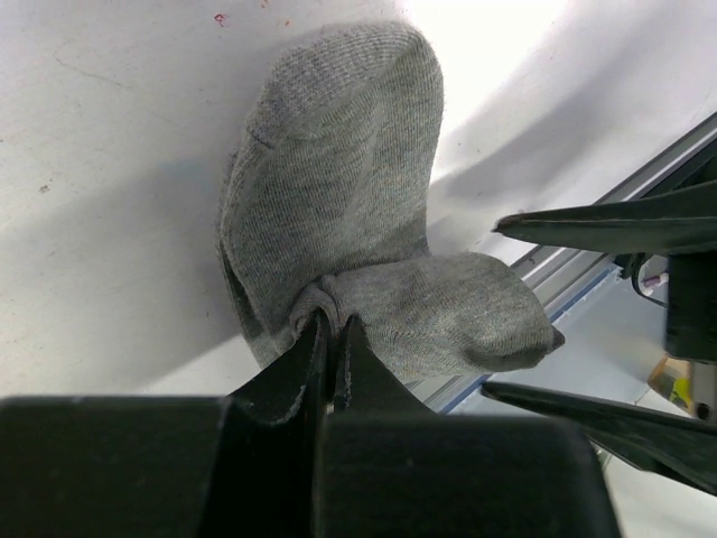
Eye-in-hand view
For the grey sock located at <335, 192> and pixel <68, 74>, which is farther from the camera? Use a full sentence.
Between the grey sock located at <335, 192> and pixel <68, 74>, the more distant from the lens is the grey sock located at <335, 192>.
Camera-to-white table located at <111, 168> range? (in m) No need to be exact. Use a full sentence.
The estimated depth of the white table located at <111, 168> from the camera is 0.10 metres.
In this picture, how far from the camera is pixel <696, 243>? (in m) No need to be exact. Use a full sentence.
Relative to the camera, pixel <696, 243> sits at a depth of 0.14 metres.
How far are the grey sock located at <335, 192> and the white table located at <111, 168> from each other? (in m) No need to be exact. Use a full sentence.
A string stretched from the grey sock located at <335, 192> to the white table located at <111, 168> would measure 0.06 metres.
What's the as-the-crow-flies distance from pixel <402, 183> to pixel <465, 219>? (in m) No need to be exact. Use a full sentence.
As the crow flies, pixel <402, 183> to pixel <465, 219> is 0.06 metres.
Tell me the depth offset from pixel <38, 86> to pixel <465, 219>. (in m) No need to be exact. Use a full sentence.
Pixel <465, 219> sits deeper in the scene than pixel <38, 86>, by 0.11 metres.
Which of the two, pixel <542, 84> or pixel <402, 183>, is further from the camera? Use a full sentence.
Measured from the camera, the farther of pixel <542, 84> and pixel <402, 183> is pixel <542, 84>.
